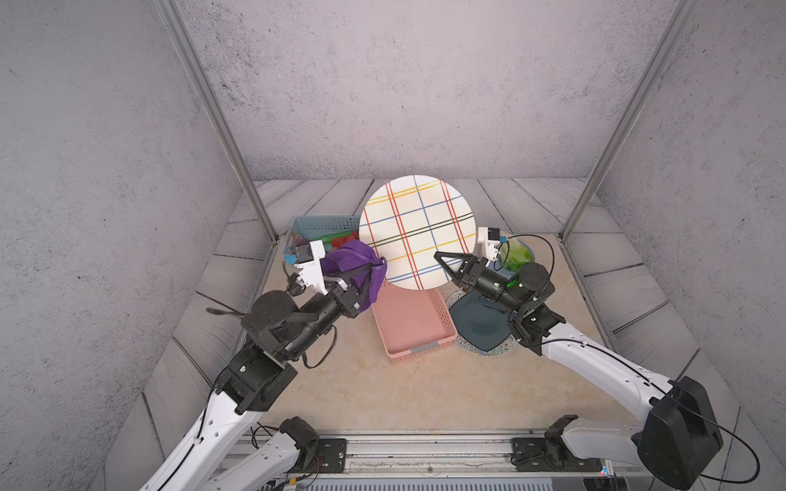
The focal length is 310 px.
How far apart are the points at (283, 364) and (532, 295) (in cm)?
42.7
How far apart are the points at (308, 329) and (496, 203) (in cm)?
90.2
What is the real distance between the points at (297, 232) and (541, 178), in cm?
92.5
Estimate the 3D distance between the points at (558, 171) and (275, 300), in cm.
101.3
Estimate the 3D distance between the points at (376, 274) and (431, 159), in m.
0.616
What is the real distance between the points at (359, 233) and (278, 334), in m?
0.296
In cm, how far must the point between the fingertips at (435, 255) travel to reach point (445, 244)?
3.4
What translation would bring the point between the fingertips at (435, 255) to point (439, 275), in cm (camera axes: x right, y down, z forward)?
0.9, 4.2, -0.8
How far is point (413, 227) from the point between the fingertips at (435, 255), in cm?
7.7
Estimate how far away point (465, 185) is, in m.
1.097
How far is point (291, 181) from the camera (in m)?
1.088
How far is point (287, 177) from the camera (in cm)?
107.5
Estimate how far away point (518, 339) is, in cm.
59.5
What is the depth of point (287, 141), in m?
0.976
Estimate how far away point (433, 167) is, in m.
1.044
